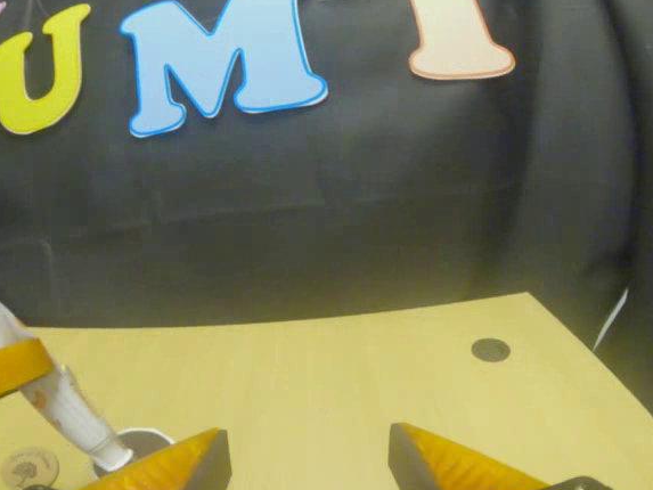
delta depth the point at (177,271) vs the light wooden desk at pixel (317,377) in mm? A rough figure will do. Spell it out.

two hundred nine millimetres

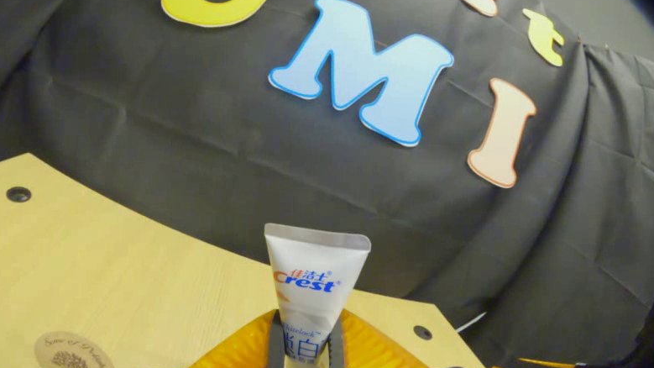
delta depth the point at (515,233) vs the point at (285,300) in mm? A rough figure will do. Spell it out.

six hundred sixty-seven millimetres

